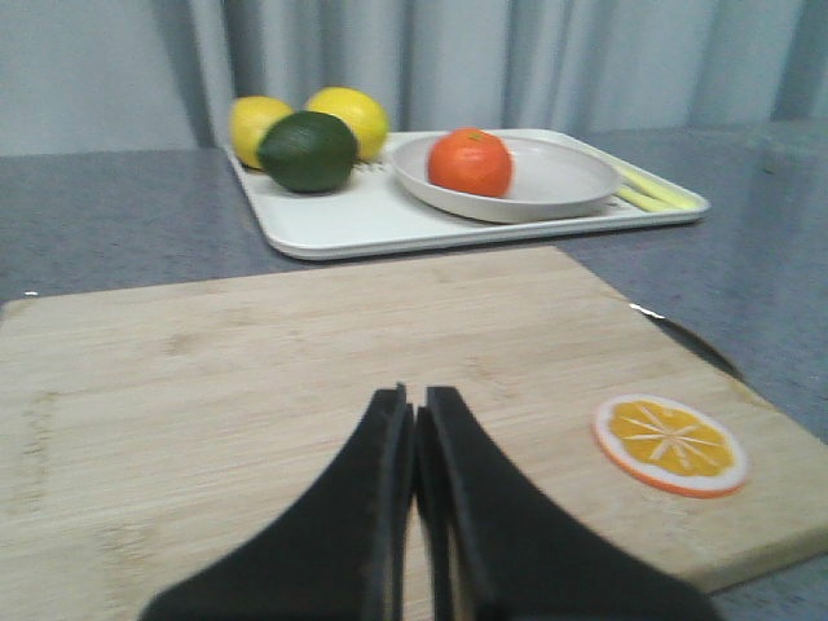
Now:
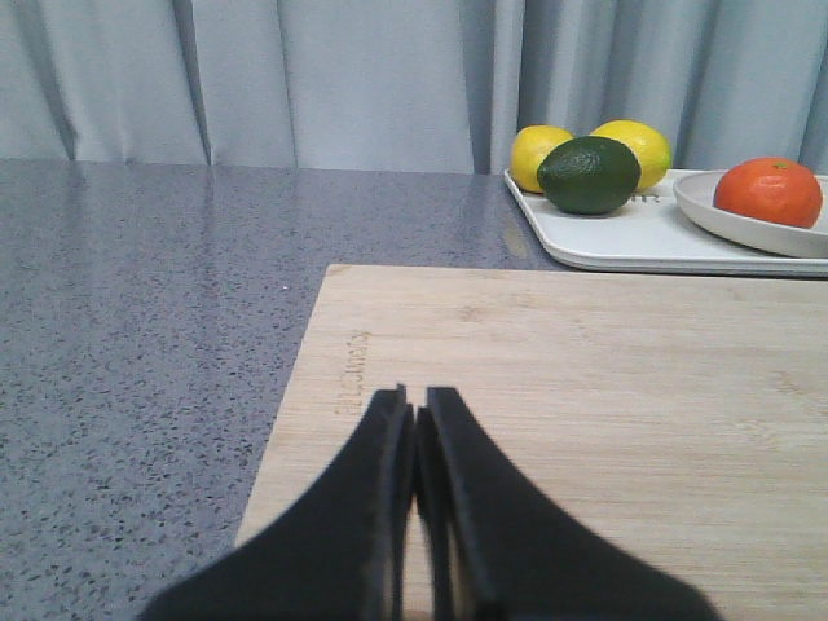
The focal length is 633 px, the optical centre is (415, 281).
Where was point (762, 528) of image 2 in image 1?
hidden
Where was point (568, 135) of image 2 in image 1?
[284, 107]
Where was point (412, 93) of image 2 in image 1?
[105, 62]
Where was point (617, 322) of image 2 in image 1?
[334, 327]
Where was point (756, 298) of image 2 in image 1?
[458, 277]
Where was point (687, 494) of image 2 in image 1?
hidden
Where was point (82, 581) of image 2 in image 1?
out of view
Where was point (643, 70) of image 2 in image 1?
[357, 32]
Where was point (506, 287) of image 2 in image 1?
[222, 302]
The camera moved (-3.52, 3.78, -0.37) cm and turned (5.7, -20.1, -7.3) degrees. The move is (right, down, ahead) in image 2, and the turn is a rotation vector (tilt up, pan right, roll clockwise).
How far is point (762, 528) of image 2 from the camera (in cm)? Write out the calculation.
Match in image 1: hidden, so can't triangulate
Depth ≈ 19.8 cm
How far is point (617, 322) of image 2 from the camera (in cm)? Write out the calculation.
Match in image 1: (334, 327)
Lens distortion: small
Without the rotation = (334, 327) rotated by (-5.7, 20.1, 7.3) degrees = (549, 396)
Disparity in y = 396 - 322 = 74 px
Pixels from centre = 396 - 281 = 115 px
Depth = (focal length × move down - pixels from centre × move ahead) / disparity = (633 × 3.78 - 115 × (-0.37)) / 74 = (2392.74 - (-42.55)) / 74 = 2435.29 / 74 = 32.9 cm
